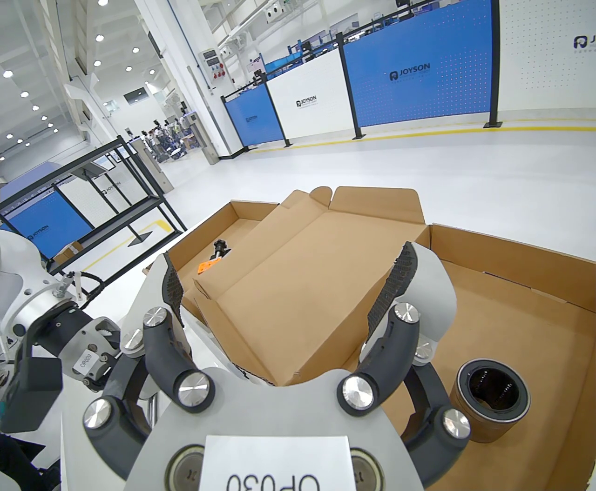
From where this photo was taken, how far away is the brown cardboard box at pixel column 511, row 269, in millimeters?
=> ~270 mm
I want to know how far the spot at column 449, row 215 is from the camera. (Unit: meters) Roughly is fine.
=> ~1.27 m
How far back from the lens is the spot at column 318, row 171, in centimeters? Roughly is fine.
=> ~244 cm
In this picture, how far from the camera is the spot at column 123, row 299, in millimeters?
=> ~610 mm
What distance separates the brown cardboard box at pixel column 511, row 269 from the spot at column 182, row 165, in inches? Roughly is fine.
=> ~222 in
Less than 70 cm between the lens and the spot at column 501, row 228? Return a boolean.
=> False
